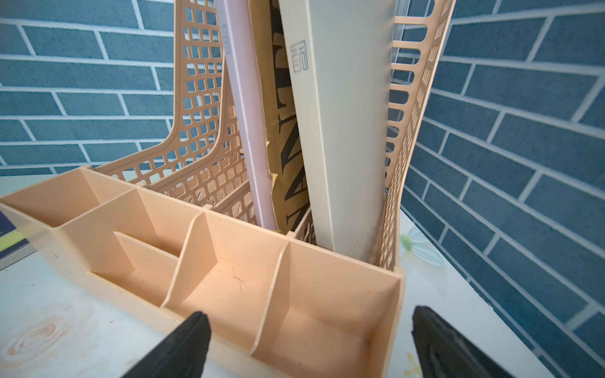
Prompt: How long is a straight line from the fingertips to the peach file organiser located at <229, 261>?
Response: about 0.14 m

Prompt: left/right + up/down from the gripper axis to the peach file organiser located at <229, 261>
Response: left by 0.08 m, then down by 0.06 m

